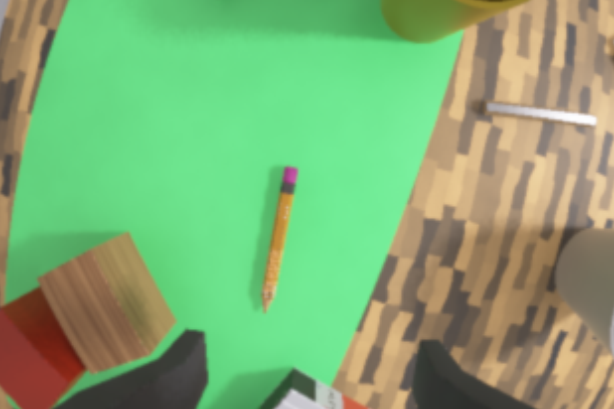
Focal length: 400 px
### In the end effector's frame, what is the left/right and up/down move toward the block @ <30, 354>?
16.8 cm to the left and 4.6 cm down to line up with the block @ <30, 354>.

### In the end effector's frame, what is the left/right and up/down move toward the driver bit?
13.7 cm to the right and 9.2 cm up to line up with the driver bit.

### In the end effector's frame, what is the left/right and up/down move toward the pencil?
2.0 cm to the left and 2.0 cm up to line up with the pencil.

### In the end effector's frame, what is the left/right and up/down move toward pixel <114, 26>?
13.0 cm to the left and 15.0 cm up to line up with pixel <114, 26>.

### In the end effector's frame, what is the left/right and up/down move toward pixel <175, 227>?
8.5 cm to the left and 2.2 cm up to line up with pixel <175, 227>.

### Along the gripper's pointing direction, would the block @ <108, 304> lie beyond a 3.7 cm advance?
yep

